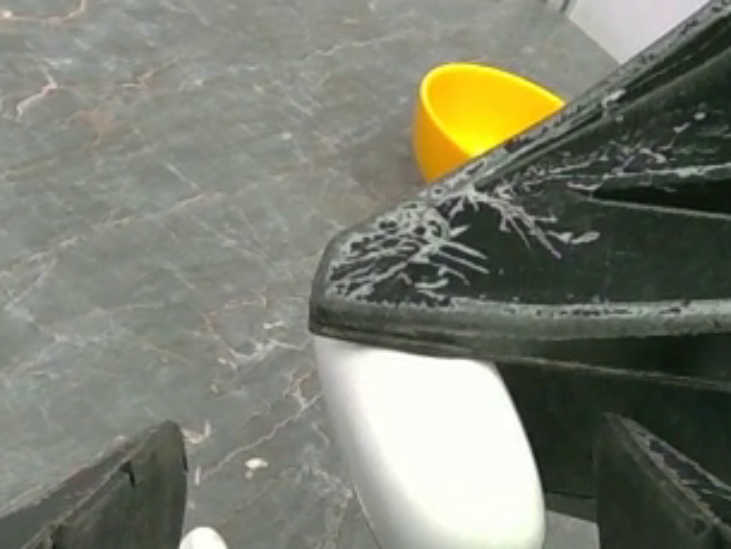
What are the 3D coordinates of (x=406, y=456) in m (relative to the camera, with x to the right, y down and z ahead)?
(0.005, 0.022, 0.112)

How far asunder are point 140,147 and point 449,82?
168mm

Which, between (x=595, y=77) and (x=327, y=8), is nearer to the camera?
(x=327, y=8)

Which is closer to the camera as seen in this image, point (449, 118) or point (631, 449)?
point (631, 449)

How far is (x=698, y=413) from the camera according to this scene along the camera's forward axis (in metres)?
0.161

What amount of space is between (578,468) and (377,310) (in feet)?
0.200

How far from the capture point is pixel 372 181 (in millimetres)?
518

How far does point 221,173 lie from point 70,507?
379 mm

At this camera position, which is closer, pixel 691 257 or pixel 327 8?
pixel 691 257

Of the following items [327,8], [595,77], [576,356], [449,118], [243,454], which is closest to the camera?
[576,356]

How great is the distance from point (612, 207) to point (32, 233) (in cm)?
32.7

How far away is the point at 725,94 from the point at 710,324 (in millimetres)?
41

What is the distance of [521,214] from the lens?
120mm

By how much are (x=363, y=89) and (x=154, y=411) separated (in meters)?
0.302

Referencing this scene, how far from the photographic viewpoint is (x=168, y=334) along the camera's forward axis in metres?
0.383

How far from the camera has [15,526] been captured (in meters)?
0.102

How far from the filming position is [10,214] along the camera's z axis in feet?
1.322

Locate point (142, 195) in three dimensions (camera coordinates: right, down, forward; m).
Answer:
(-0.103, -0.036, 0.441)

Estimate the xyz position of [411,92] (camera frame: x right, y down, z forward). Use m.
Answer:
(0.030, -0.117, 0.613)

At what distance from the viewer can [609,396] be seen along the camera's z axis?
161 mm

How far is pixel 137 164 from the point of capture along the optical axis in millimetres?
458

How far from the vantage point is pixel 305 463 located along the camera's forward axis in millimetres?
356

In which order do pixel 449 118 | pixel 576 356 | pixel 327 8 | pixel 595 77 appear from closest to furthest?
pixel 576 356
pixel 449 118
pixel 327 8
pixel 595 77
